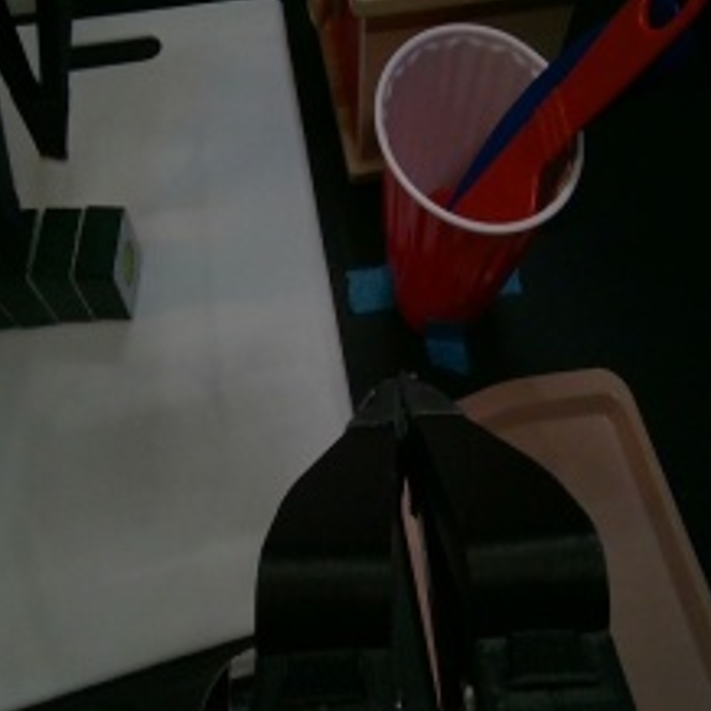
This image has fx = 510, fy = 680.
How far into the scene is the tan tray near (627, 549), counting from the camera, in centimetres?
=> approx. 28.1 centimetres
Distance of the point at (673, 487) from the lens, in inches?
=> approx. 11.6 inches
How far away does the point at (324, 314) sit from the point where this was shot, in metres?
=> approx. 0.323 metres
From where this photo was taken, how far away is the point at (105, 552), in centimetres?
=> approx. 26.9 centimetres
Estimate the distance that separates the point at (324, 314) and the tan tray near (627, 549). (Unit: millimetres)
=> approx. 204 millimetres
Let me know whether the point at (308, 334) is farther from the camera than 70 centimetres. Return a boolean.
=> false
